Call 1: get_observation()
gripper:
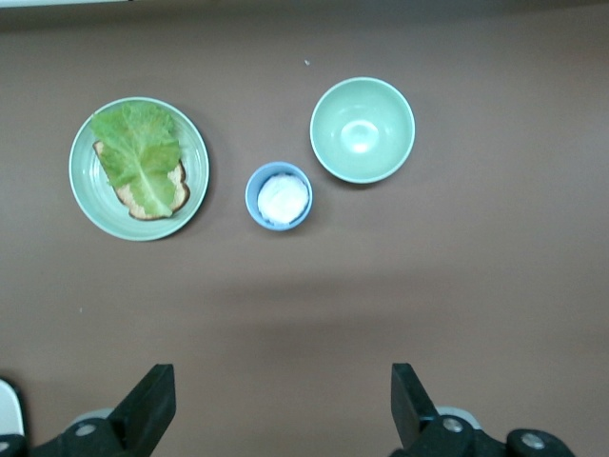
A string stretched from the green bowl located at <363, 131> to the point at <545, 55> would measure 0.28 m.
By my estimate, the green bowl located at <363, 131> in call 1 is 0.51 m from the camera.
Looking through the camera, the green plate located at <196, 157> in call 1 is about 0.53 m away.
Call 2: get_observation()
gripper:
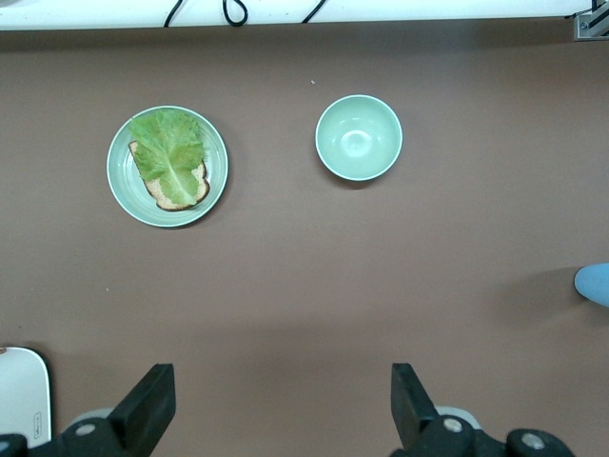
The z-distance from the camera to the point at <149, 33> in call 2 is 0.63 m.
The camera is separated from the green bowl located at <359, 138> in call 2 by 0.61 m.
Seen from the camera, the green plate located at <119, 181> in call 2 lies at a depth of 0.61 m.
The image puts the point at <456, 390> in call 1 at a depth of 0.54 m.
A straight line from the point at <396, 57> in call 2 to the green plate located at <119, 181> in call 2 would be 0.51 m long.
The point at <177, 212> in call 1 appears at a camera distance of 0.53 m.
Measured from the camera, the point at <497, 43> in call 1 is 0.52 m away.
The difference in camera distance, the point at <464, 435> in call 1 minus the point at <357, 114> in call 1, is -0.41 m.
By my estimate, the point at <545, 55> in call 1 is 0.51 m from the camera.
